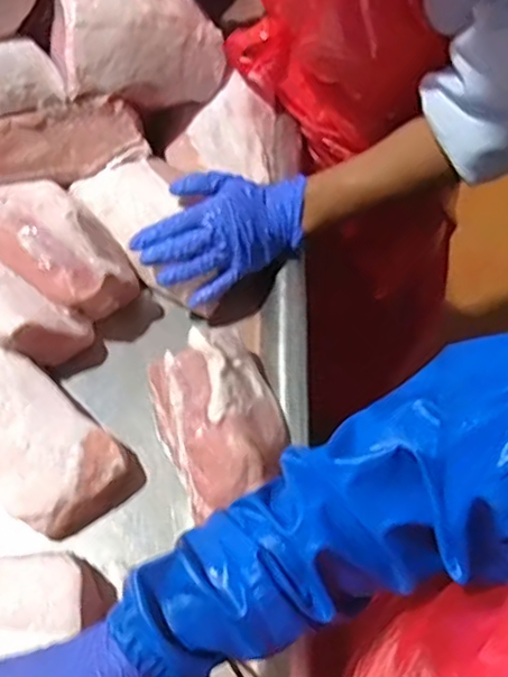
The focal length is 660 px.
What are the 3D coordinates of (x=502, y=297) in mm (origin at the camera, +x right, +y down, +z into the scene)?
(609, -90, 1700)

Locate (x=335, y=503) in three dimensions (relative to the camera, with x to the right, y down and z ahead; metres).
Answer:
(0.045, 0.092, 0.357)

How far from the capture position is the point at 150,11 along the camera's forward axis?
2.245 ft

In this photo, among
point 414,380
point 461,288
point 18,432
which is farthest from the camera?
point 461,288

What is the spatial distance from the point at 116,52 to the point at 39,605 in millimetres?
518

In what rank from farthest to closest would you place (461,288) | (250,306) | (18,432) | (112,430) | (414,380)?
(461,288) → (250,306) → (112,430) → (18,432) → (414,380)

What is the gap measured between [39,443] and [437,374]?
34.5 cm

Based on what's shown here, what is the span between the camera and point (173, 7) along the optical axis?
71.1cm

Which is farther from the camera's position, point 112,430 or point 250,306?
point 250,306

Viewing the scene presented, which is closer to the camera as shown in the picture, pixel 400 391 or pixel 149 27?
pixel 400 391

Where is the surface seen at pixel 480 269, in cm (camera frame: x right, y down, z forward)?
(55.1, -15.8, 169.8)

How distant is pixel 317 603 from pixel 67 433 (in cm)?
29.7

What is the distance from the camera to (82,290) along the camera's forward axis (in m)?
0.612

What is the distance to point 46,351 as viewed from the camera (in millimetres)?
606

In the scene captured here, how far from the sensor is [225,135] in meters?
0.739

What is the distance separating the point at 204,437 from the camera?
1.796 ft

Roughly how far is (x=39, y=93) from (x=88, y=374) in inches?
10.76

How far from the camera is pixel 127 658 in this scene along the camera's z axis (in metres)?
0.331

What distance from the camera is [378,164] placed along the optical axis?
0.635 metres

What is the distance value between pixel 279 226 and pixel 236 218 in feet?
0.174

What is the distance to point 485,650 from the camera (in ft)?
0.862

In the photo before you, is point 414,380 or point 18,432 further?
point 18,432

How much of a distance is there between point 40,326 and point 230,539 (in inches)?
12.54
